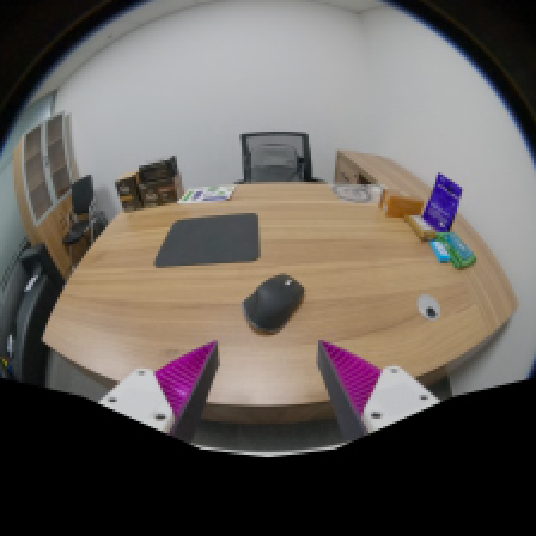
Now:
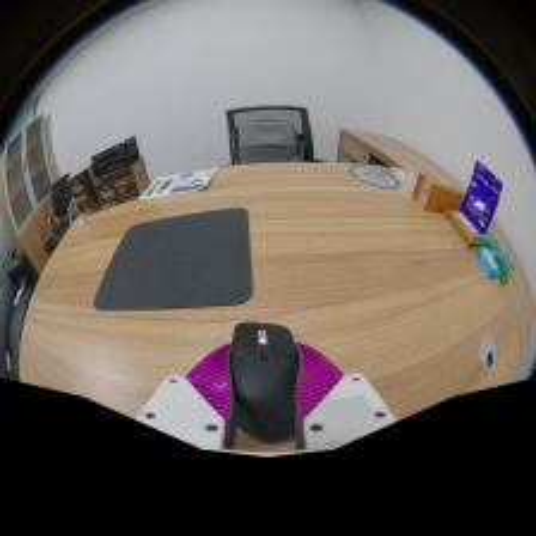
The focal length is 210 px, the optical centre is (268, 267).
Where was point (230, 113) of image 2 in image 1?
[244, 137]
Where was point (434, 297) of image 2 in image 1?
[374, 266]
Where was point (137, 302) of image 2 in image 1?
[189, 261]
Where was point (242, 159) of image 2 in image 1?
[253, 177]
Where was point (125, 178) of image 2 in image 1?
[167, 186]
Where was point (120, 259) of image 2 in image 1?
[172, 239]
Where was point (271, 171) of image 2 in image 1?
[274, 189]
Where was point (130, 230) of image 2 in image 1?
[176, 223]
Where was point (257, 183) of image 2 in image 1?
[264, 197]
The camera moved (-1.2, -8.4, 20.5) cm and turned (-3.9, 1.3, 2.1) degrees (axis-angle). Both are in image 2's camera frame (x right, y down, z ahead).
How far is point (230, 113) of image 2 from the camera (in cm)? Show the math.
Same point in image 1: (244, 137)
Lens distortion: too large to triangulate
Estimated depth ≈ 82.8 cm
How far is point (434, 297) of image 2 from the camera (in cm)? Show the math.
Same point in image 1: (374, 266)
Lens distortion: too large to triangulate
Estimated depth ≈ 22.8 cm
